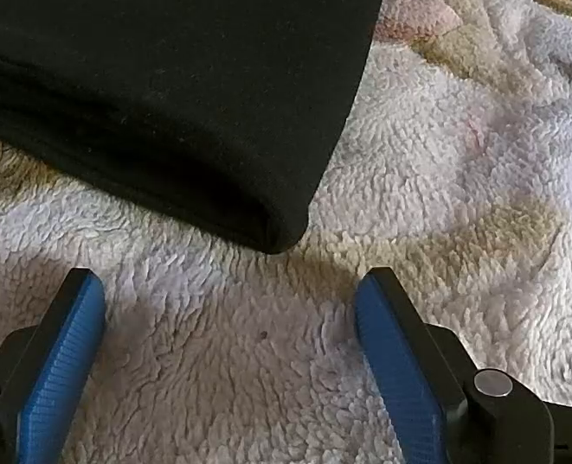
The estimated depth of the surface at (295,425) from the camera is 10.5 cm.
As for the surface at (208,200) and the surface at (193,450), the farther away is the surface at (208,200).
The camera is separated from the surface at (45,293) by 11.7 cm.
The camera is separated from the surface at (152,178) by 13.0 cm.
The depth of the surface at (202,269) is 12.5 cm.
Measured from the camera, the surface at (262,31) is 13.5 cm away.
